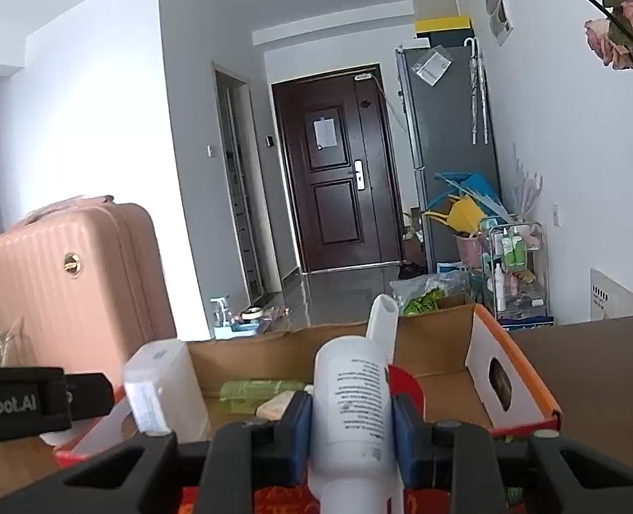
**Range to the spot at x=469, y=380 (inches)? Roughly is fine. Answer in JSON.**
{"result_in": 16}

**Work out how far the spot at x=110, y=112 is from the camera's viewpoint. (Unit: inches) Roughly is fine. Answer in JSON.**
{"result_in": 109}

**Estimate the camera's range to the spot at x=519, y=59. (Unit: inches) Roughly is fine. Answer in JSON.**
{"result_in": 70}

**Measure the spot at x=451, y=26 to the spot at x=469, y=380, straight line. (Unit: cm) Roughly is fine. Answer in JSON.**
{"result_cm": 304}

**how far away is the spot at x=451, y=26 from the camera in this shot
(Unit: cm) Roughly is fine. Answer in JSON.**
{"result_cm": 277}

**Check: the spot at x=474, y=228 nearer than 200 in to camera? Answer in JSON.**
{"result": true}

